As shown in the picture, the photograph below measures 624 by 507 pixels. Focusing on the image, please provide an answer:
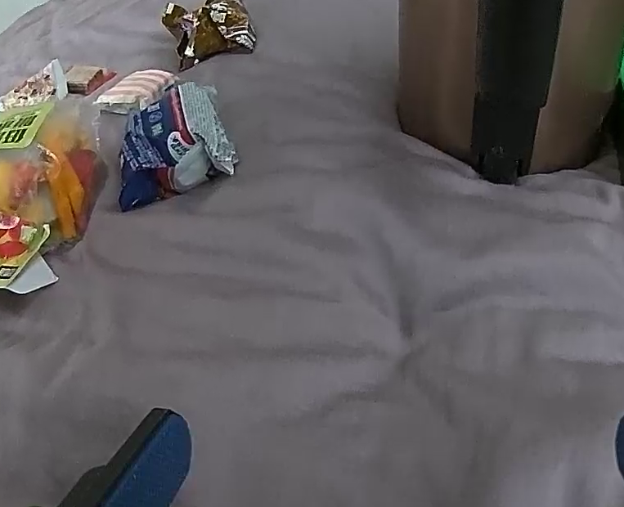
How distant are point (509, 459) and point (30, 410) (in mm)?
175

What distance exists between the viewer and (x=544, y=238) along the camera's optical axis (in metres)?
0.195

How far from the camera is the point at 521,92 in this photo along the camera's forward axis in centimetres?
16.9

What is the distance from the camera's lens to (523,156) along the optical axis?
9.87 inches

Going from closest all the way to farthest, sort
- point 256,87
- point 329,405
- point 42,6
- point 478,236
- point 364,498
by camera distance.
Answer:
point 364,498, point 329,405, point 478,236, point 256,87, point 42,6

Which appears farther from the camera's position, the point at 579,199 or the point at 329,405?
the point at 579,199

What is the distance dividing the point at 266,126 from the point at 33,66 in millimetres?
331

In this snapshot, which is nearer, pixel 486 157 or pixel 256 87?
pixel 486 157

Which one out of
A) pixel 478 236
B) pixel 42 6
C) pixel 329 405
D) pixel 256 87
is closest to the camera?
pixel 329 405

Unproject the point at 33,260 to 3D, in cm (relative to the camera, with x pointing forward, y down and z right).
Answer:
(21.8, 0.2, -13.6)

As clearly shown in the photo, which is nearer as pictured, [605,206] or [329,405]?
[329,405]

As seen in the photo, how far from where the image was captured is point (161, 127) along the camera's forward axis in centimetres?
25.5

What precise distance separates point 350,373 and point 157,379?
0.230ft

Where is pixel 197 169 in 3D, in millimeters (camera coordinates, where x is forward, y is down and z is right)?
(259, -44, -61)

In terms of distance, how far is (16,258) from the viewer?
20.9 cm

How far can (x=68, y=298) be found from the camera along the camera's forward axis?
0.214 m

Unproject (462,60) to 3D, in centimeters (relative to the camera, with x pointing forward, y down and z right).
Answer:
(23.2, -9.8, 7.2)

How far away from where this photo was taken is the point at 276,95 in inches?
12.53

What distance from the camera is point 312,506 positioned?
0.135 metres

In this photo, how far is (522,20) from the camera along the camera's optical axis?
0.147 m

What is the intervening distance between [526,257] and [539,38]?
0.087 metres

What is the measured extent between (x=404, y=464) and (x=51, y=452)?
0.411 feet

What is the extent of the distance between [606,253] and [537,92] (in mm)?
74
